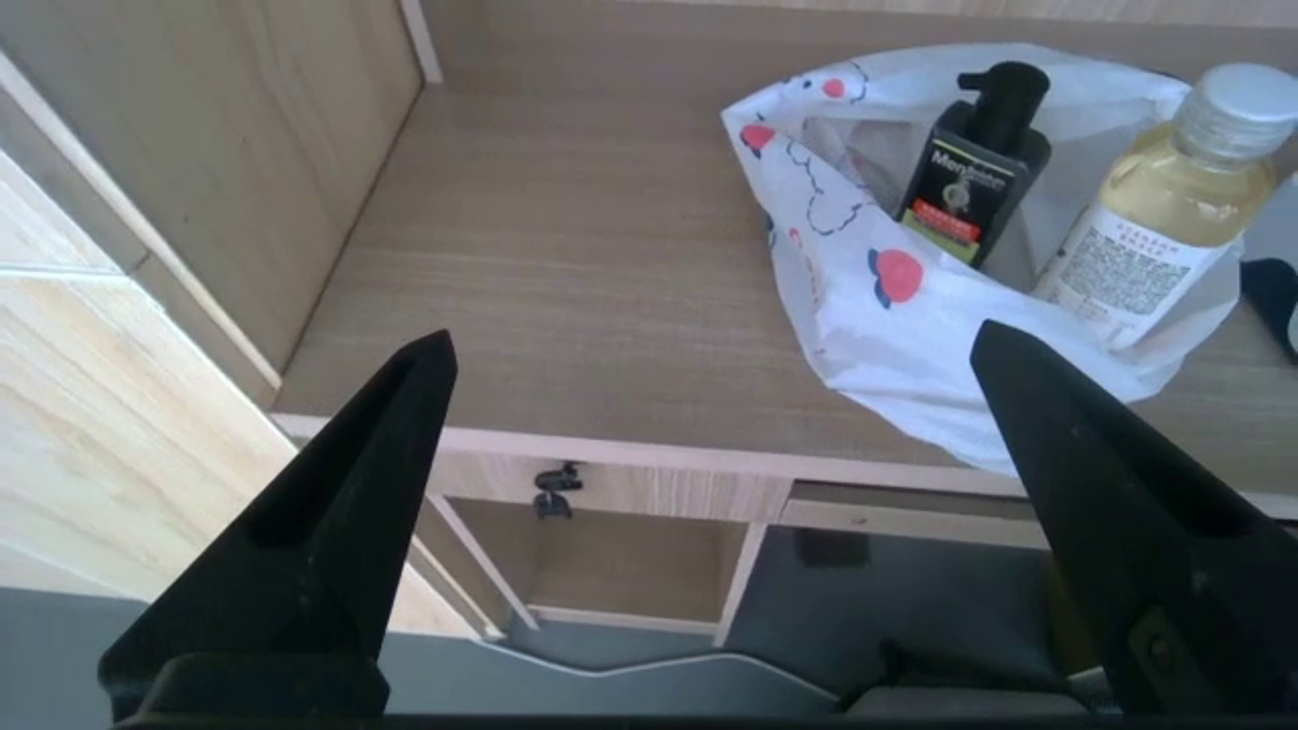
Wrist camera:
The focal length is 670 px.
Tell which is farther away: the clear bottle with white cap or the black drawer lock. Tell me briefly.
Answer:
The black drawer lock is more distant.
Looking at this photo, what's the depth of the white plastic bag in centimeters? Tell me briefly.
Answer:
It's about 32.8cm away.
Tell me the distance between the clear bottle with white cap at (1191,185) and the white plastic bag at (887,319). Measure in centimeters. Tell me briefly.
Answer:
Roughly 13.7cm in a straight line.
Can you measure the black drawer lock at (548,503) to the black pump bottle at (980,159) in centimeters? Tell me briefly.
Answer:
It comes to 33.2cm.
